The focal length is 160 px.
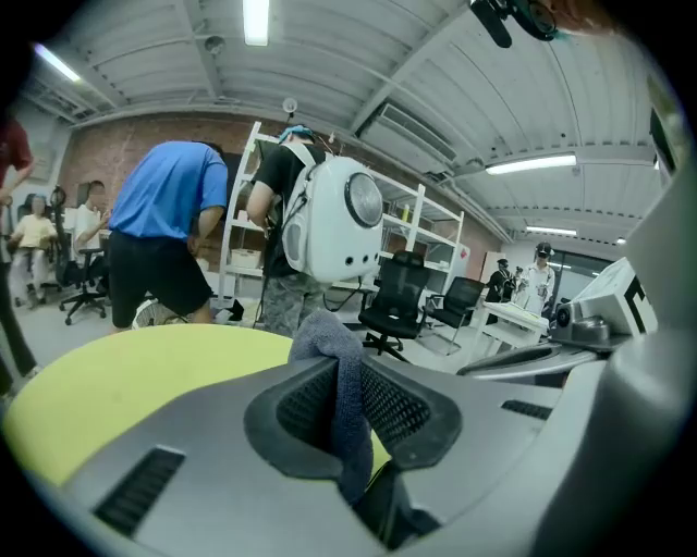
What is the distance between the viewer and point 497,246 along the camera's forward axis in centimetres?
459.4

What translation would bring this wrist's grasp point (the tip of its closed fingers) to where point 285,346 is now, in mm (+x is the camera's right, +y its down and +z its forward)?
(-154, 104, 233)

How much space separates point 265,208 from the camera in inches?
22.34

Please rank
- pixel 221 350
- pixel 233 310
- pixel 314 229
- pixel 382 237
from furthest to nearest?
pixel 382 237 > pixel 233 310 > pixel 314 229 > pixel 221 350

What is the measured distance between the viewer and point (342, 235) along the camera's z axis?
0.47m

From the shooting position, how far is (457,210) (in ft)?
11.23

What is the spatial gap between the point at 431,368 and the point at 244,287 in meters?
2.52

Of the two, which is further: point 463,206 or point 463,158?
point 463,206

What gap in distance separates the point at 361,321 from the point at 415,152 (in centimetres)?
259.0

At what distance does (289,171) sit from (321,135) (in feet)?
7.60

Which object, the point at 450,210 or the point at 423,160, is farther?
the point at 450,210

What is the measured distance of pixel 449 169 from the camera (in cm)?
243.4

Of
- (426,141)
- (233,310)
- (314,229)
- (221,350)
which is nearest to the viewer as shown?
(221,350)

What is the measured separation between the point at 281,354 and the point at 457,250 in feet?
10.24

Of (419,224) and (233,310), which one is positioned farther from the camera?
(419,224)

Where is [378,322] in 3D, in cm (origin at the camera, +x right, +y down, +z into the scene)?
(23.5, 39.5, 138.5)

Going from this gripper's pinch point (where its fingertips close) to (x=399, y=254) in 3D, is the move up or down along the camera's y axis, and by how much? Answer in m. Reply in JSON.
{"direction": "up", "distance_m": 0.320}

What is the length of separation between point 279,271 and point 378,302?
1.38 meters

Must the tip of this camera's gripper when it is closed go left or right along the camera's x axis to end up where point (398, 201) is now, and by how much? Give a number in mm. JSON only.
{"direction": "right", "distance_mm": 762}

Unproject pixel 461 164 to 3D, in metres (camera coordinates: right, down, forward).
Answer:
(2.065, -2.107, 2.423)

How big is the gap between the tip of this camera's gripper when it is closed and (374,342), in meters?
1.69

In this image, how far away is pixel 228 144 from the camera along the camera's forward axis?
156.7 centimetres

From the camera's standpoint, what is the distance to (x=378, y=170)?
2505mm

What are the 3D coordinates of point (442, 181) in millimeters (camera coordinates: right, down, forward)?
(1726, -1809, 2645)

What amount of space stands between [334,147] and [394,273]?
2126 mm

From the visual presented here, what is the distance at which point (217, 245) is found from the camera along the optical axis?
1.79 meters

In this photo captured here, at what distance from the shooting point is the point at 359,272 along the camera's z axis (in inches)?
22.19
